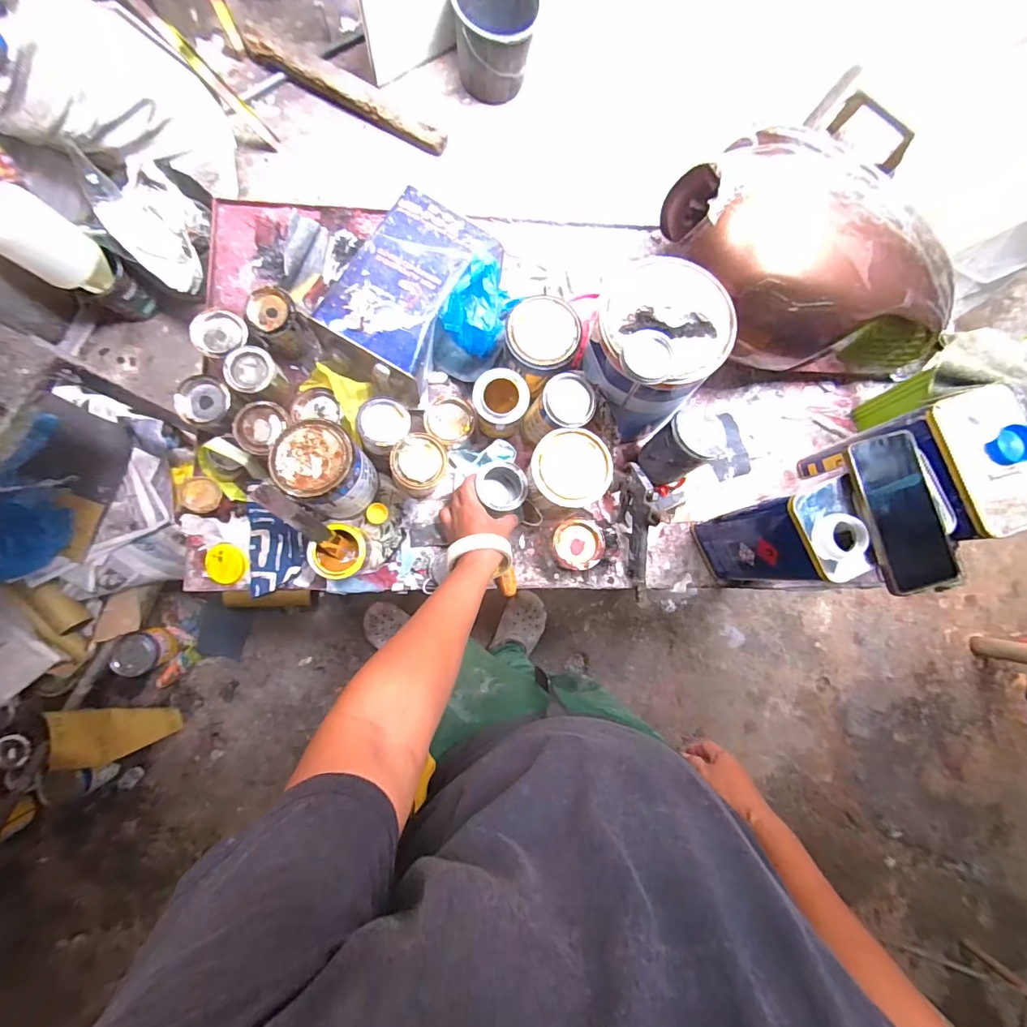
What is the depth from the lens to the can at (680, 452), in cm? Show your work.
Edge pixels: (639, 467), (720, 422)
Physical size across the line of sight: about 13.4 cm
Apparent size = sqrt((720 - 639)^2 + (467 - 422)^2) = 93 px
Focal length: about 460 px
Depth = focal length * physical size / apparent size = 460 * 13.4 / 93 = 66.3 cm
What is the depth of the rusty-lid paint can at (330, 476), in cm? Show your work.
Edge pixels: (277, 438), (372, 501)
Physical size across the line of sight: about 15.2 cm
Apparent size = sqrt((372 - 277)^2 + (501 - 438)^2) = 114 px
Depth = focal length * physical size / apparent size = 460 * 15.2 / 114 = 61.3 cm
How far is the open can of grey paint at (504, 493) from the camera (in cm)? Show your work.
Edge pixels: (499, 461), (499, 518)
Physical size across the line of sight: about 8.3 cm
Apparent size = 518 - 461 = 57 px
Depth = focal length * physical size / apparent size = 460 * 8.3 / 57 = 67.0 cm
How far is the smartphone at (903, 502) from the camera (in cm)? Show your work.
Edge pixels: (877, 434), (937, 590)
Physical size across the line of sight: about 17.8 cm
Apparent size = sqrt((937 - 877)^2 + (590 - 434)^2) = 167 px
Depth = focal length * physical size / apparent size = 460 * 17.8 / 167 = 49.0 cm
